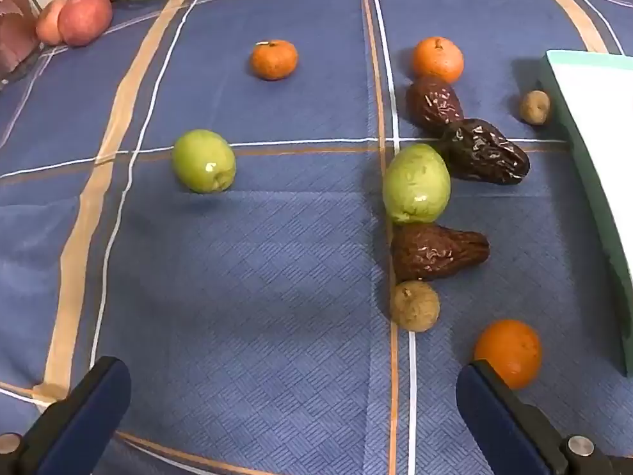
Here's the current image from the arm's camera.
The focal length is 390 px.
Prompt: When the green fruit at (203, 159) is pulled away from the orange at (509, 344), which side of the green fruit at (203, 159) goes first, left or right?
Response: left

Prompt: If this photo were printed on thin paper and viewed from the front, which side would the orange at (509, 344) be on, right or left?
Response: right

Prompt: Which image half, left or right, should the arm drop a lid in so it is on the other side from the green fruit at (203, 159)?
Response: right

